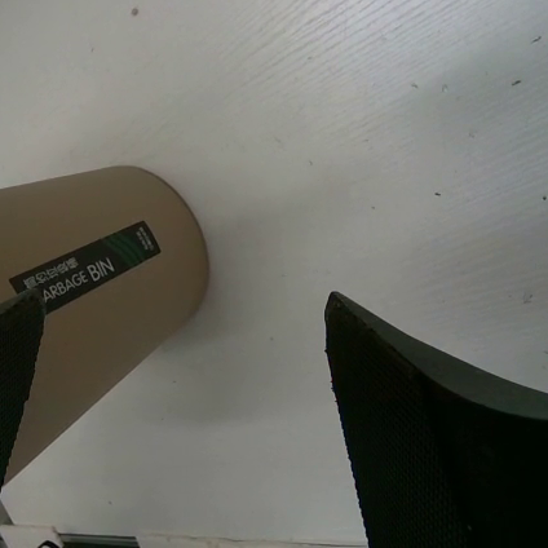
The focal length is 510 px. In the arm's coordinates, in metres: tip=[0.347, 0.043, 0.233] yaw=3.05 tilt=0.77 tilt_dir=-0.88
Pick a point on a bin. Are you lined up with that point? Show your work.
Bin: pixel (49, 284)
Where the gripper would land if it went straight down: (393, 169)
Gap right in the image ≈ -0.142 m
Gap up in the image ≈ -0.058 m
Image right, in the arm's axes = (cos(yaw), sin(yaw)) = (cos(3.05), sin(3.05)) = (-0.996, 0.091)
Image up, in the arm's axes = (-sin(yaw), cos(yaw)) = (-0.091, -0.996)
Move = gap right × image right + gap up × image up = -0.142 × (-0.996, 0.091) + (-0.058) × (-0.091, -0.996) = (0.147, 0.045) m
Goal = tip + move = (0.347, 0.043) + (0.147, 0.045) = (0.494, 0.088) m
Length of the move = √(0.147² + 0.045²) = 0.154 m
Lined up (within 0.02 m)? 0.154 ≥ 0.02, so no
